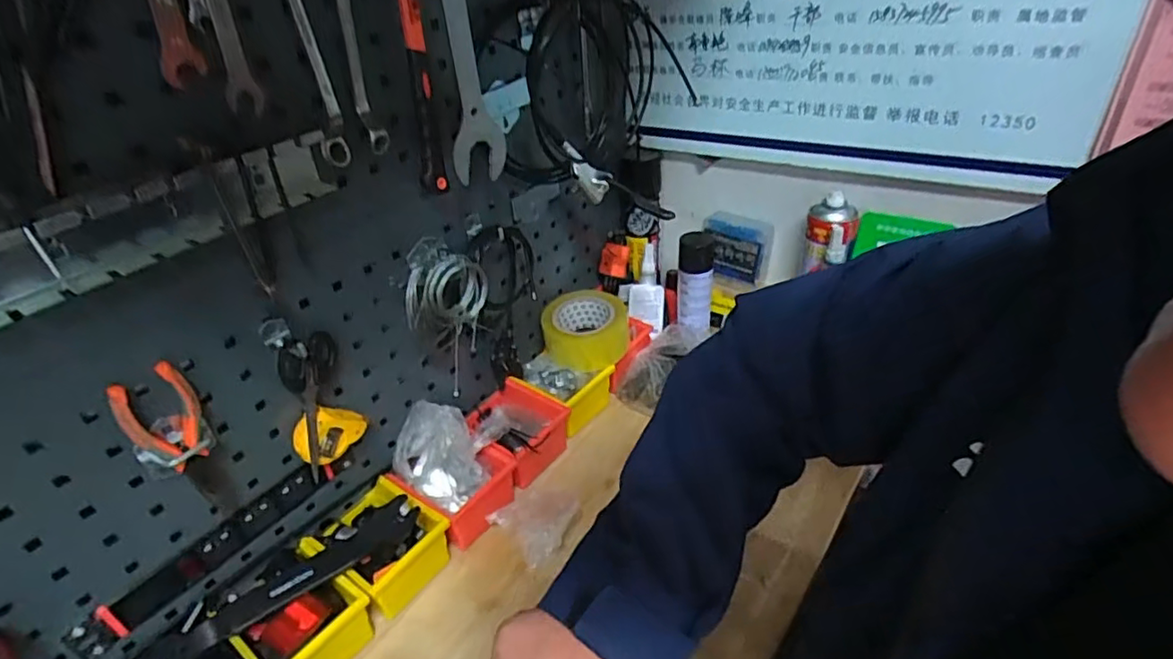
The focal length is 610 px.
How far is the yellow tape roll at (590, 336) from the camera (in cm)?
89.2
